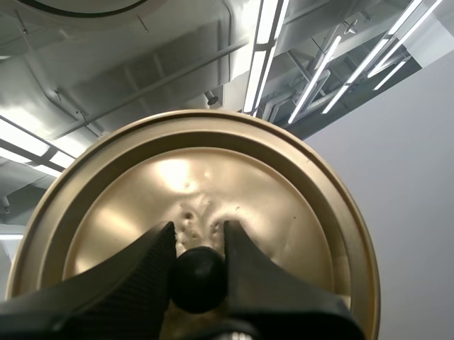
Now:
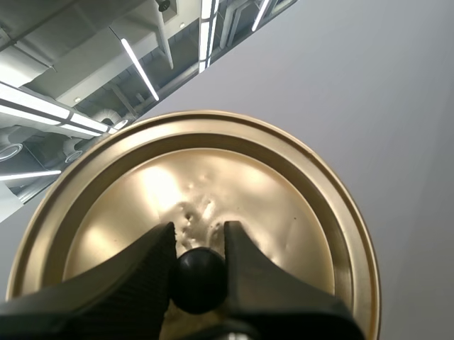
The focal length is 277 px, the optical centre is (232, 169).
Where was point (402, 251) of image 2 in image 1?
out of view
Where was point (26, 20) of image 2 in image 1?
[100, 108]
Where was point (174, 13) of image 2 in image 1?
[220, 105]
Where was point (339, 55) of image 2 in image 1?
[372, 168]
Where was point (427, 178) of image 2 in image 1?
out of view
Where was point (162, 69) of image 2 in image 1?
hidden
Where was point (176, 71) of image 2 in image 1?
hidden
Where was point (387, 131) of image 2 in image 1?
[424, 242]
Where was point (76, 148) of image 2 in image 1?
hidden
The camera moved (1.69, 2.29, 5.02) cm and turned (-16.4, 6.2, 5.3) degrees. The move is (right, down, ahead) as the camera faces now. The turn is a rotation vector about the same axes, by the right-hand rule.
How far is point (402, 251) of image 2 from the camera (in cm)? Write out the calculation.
In image 1: out of view, so can't triangulate
Estimated depth ≈ 52.4 cm
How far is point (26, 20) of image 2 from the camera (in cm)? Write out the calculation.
In image 1: (100, 108)
Lens distortion: small
Without the rotation = (100, 108) rotated by (16.4, -6.2, -5.3) degrees = (33, 26)
Disparity in x = 33 - 26 = 7 px, too small to triangulate
Estimated depth ≈ 168.2 cm
